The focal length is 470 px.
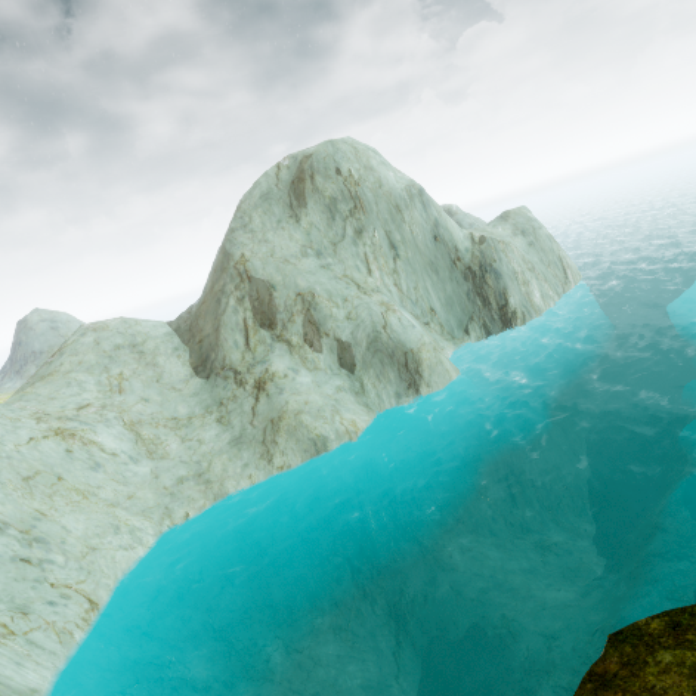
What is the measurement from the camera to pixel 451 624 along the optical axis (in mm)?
16453

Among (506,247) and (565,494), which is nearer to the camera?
(565,494)

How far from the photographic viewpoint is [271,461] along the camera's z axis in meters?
19.7

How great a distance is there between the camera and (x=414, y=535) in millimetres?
18635

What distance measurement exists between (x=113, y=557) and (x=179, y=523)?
250 centimetres

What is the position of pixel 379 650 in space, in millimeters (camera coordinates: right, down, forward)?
(1144, 11126, 16469)

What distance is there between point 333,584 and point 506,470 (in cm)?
1063

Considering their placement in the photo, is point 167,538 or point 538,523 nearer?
point 167,538

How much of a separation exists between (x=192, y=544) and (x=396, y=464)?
851cm

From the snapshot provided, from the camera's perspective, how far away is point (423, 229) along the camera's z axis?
95.2 ft

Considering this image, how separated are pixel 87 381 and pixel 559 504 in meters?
23.9

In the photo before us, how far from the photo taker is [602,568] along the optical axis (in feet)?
57.6

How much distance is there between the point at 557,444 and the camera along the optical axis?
79.4 ft

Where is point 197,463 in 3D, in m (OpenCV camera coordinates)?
(-6.27, 4.91, 20.20)

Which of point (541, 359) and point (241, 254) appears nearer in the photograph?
point (241, 254)

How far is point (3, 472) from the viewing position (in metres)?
16.5

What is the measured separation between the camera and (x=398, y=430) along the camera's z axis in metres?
21.3

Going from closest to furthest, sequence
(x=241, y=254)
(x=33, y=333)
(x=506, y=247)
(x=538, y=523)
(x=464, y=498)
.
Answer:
1. (x=464, y=498)
2. (x=538, y=523)
3. (x=241, y=254)
4. (x=506, y=247)
5. (x=33, y=333)

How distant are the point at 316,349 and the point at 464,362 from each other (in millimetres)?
9352

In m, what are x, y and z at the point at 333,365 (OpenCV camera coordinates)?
(-0.65, 0.93, 23.25)

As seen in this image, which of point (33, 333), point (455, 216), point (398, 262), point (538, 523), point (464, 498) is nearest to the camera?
point (464, 498)

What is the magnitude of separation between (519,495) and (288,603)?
1236 cm

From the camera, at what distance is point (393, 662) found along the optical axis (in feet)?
53.5
